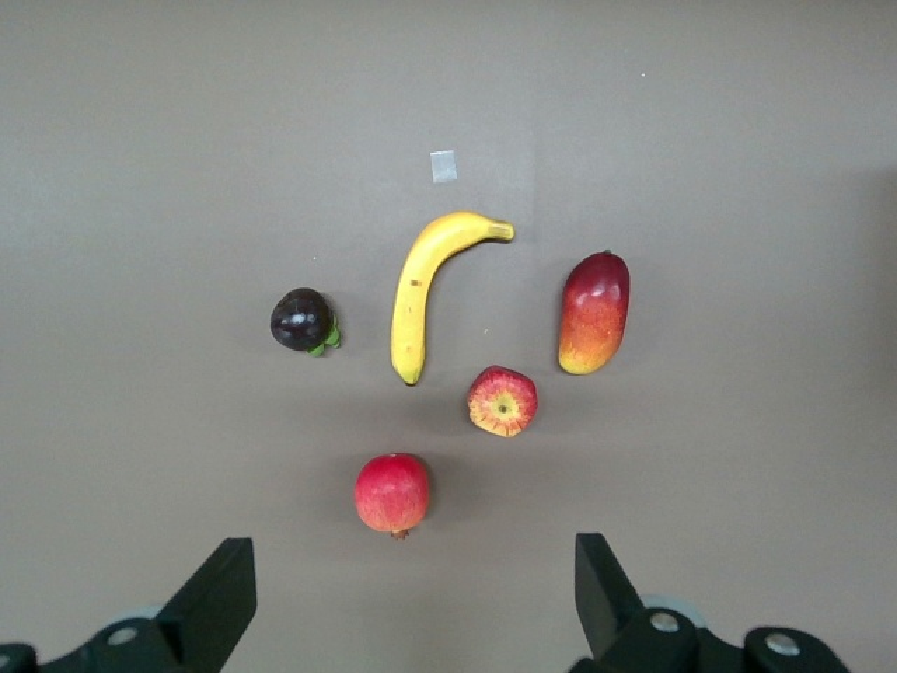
Can I get the width of the pomegranate @ [394, 484]?
7.2 centimetres.
Depth estimate for the banana, please.
52.6 centimetres.
How far off is the pomegranate @ [394, 484] from whoever took this picture?
53.0 centimetres.
